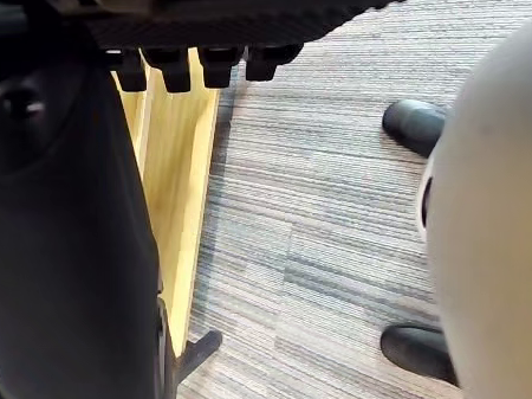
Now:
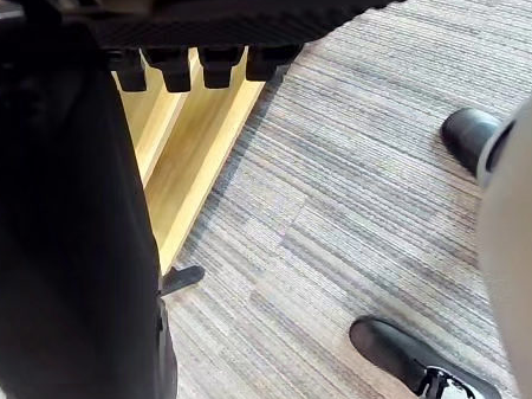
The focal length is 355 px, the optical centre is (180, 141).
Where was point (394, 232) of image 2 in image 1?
[382, 233]
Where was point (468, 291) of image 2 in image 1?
hidden
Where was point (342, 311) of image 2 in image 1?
[366, 329]
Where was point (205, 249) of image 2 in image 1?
[214, 310]
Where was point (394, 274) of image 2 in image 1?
[398, 274]
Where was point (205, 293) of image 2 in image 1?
[229, 357]
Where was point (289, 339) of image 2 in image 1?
[327, 377]
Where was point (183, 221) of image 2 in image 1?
[183, 288]
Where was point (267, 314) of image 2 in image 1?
[298, 357]
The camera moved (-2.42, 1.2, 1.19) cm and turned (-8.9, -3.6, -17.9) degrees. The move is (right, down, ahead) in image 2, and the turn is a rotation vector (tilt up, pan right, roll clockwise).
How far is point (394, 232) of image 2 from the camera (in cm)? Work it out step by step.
In image 1: (382, 233)
Lens distortion: small
With the camera's turn undone = (382, 233) rotated by (8.9, 3.6, 17.9) degrees = (373, 239)
Disparity in x = 373 - 394 = -21 px
Pixels from centre = 373 - 180 = 193 px
Depth = (focal length * move right - pixels from centre * move ahead) / disparity = (355 * (-2.42) - 193 * 1.19) / (-21) = (-859.1 - 229.67) / (-21) = -1088.77 / (-21) = 51.8 cm
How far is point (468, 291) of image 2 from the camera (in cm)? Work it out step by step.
In image 1: hidden, so can't triangulate
Depth: about 46.8 cm
